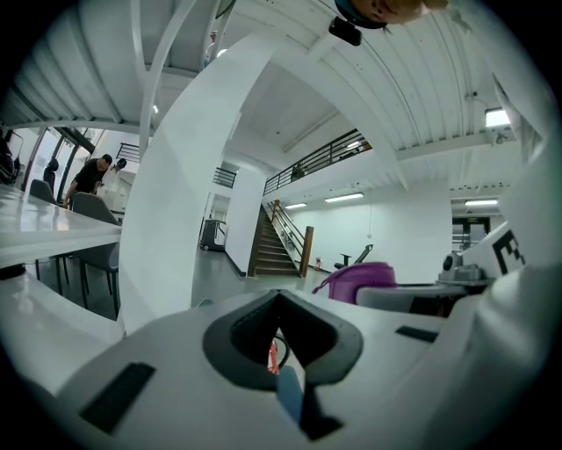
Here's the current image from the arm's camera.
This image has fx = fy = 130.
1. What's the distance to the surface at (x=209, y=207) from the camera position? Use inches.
195.2 in
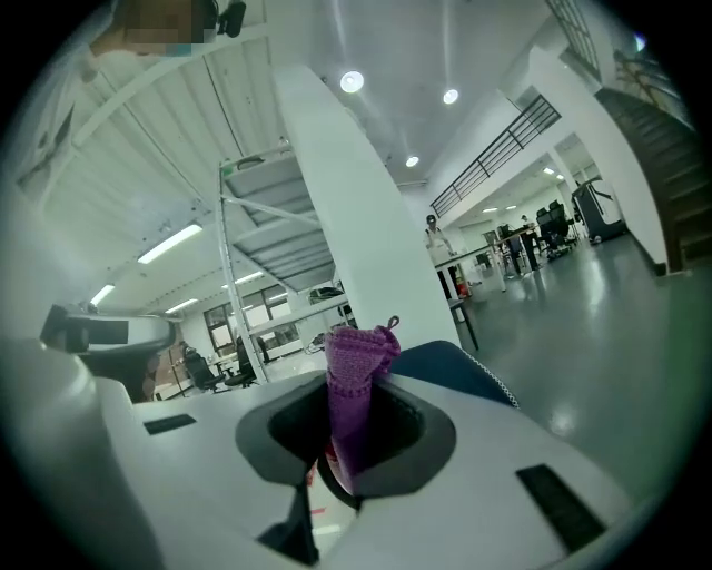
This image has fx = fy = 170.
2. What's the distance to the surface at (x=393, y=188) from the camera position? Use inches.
19.4 in
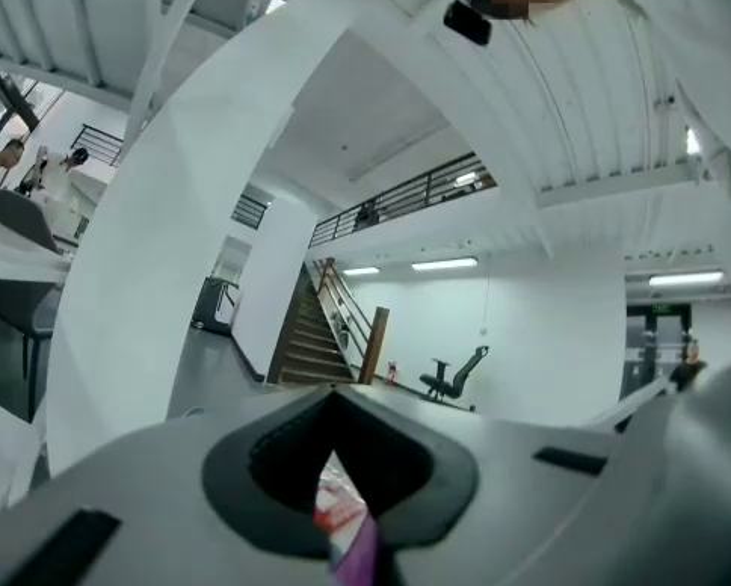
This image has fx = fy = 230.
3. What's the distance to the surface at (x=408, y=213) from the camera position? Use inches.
132.7 in
